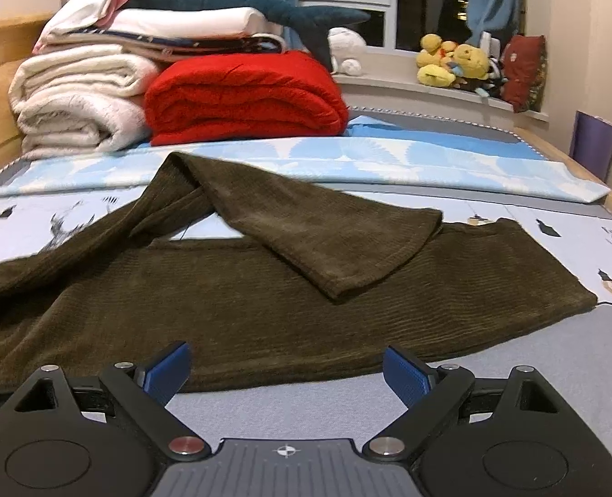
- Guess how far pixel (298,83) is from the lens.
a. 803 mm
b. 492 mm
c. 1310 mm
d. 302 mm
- a
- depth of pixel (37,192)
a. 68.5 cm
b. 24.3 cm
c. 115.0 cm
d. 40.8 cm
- a
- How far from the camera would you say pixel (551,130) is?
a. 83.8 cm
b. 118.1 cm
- b
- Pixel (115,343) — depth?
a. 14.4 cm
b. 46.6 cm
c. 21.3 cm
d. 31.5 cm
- d
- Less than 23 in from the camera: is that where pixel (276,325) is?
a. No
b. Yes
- b
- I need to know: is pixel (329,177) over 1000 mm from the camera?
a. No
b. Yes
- a
